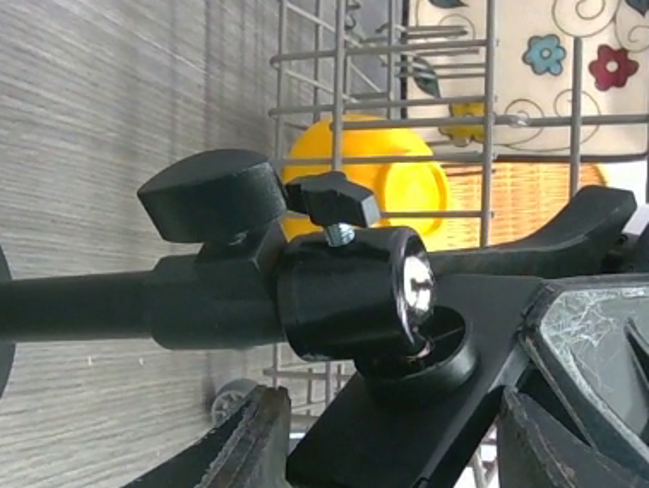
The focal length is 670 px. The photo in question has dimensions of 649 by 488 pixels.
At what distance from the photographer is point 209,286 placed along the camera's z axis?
136 millimetres

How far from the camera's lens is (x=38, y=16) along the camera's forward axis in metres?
0.291

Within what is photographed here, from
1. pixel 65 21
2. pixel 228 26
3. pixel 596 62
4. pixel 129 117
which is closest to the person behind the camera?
pixel 65 21

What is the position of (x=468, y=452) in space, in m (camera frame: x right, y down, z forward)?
(0.028, 0.041, 0.127)

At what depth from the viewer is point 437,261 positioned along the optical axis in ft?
0.604

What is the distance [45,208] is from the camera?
289 millimetres

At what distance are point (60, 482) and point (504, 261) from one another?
0.680 ft

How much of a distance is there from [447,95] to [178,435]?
0.373 metres

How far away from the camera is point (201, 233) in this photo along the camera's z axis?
13.0cm

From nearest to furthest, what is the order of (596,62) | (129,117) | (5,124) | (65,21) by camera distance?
(5,124) → (65,21) → (129,117) → (596,62)

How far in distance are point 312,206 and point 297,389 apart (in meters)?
0.370

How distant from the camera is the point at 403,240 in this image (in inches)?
5.16

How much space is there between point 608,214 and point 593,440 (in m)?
0.112

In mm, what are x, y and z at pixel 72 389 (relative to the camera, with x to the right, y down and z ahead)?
(-107, 62, 296)

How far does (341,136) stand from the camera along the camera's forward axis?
0.366 meters

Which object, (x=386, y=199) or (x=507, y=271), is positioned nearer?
(x=507, y=271)

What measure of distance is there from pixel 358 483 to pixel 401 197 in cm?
26.3

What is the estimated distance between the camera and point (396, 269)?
0.414 ft

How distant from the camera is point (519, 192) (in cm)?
62.0

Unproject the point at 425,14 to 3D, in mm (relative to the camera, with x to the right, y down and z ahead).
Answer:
(89, -198, 597)

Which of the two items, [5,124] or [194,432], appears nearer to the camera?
[5,124]

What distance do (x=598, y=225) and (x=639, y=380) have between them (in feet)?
0.261

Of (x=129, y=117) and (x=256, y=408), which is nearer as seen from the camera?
(x=256, y=408)
